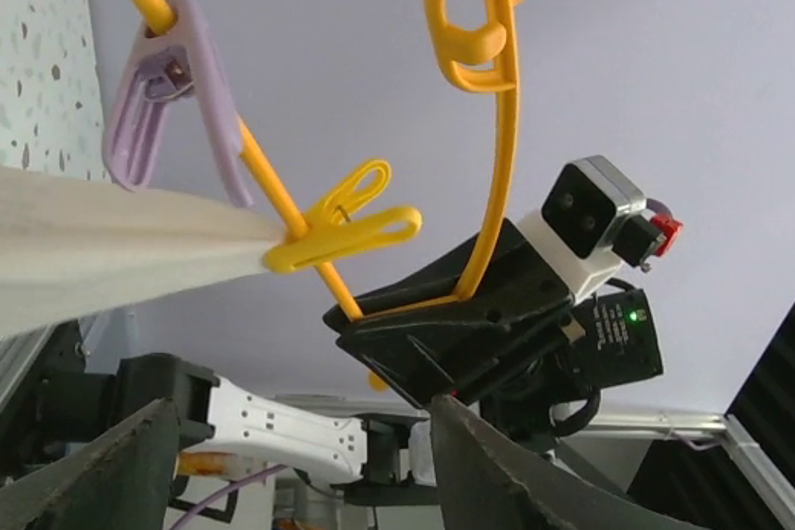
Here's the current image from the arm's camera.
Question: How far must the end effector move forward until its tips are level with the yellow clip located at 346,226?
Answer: 7.5 centimeters

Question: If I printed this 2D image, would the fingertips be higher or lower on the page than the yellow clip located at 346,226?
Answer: Lower

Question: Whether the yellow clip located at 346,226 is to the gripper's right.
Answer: Yes

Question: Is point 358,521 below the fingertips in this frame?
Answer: Yes

